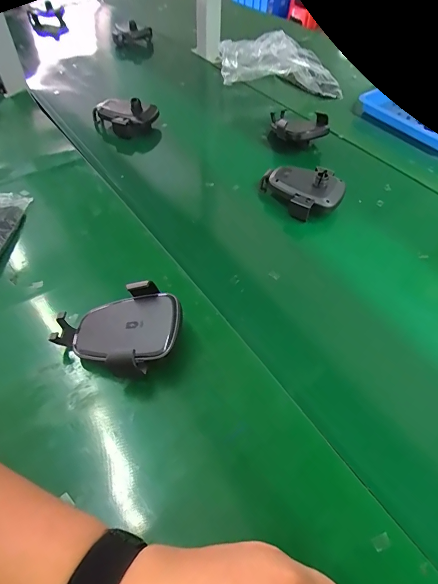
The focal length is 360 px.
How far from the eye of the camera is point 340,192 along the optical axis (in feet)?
1.64

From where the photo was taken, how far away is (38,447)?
293mm

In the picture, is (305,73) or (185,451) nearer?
(185,451)

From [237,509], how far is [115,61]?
114.8 cm

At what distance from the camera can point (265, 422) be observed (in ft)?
1.02

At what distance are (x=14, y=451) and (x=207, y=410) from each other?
15.9 cm

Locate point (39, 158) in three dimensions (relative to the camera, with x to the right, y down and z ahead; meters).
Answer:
(-0.296, -0.220, 0.598)

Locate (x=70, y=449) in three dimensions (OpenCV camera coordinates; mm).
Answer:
(-119, 126, 291)

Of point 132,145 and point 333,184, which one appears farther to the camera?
point 132,145

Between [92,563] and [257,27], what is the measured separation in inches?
41.39

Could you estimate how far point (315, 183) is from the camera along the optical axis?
0.50m

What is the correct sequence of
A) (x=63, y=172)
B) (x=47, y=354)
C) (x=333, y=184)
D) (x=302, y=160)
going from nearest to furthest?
(x=47, y=354) < (x=333, y=184) < (x=63, y=172) < (x=302, y=160)

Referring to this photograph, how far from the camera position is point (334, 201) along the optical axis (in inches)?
19.29

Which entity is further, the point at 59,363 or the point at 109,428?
the point at 59,363

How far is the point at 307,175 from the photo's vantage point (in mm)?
500

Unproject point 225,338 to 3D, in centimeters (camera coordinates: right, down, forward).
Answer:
(0.7, 4.6, 36.1)

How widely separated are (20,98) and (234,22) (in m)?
0.52

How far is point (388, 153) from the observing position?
24.46 inches

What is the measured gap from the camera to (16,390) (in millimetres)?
324

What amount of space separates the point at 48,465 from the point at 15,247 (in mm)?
282

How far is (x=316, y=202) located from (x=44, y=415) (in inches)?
15.65

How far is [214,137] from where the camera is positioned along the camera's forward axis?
102.5 cm

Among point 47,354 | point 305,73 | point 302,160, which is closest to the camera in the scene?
point 47,354
